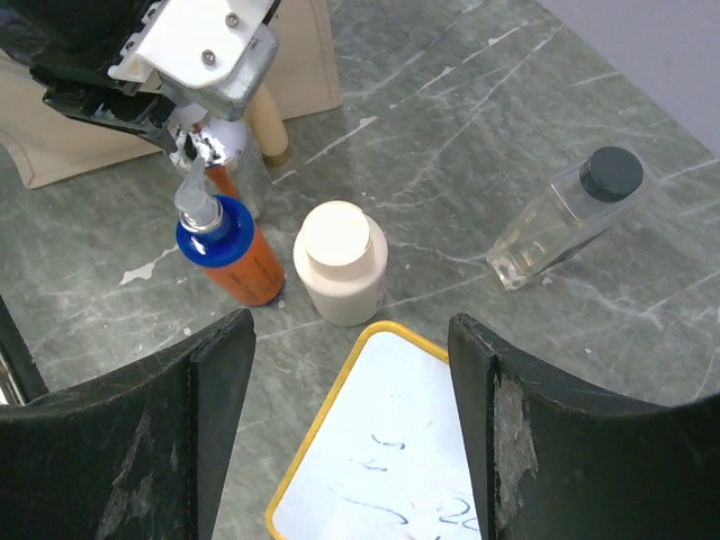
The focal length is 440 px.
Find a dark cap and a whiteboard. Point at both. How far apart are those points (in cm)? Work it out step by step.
Dark cap: pixel (613, 173), depth ≈ 28.2 cm
Whiteboard: pixel (394, 450), depth ≈ 30.4 cm
Difference in the image plane ≈ 23.3 cm
Depth difference = 30.4 − 28.2 = 2.2 cm
Total distance = √(difference in the image plane² + depth difference²) = √(23.3² + 2.2²) = 23.4 cm
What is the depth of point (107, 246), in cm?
45.7
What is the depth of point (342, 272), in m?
0.30
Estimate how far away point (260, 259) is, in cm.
35.1
